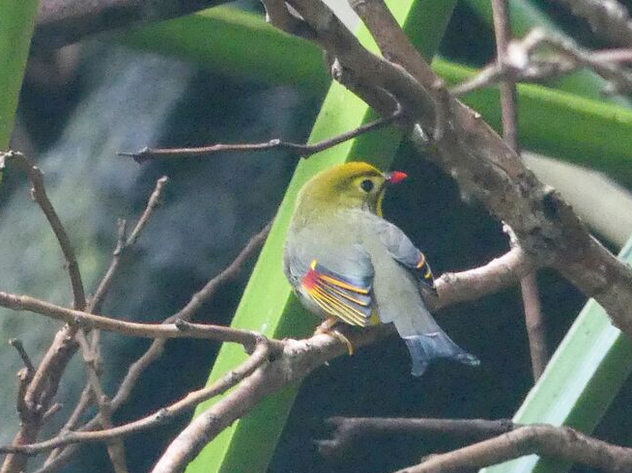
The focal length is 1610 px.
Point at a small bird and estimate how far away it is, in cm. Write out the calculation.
Position in the image: (363, 263)
Edge pixels: (307, 183), (431, 361)
Span in pixels = √((431 - 307)² + (361 - 183)²) = 217 px
True span ≈ 11.8 cm
Distance = focal length × true span / span in pixels = 1610 × 11.8 / 217 = 87.5 cm
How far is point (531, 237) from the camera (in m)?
0.650
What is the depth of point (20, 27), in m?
0.657
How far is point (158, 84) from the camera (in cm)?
116.4
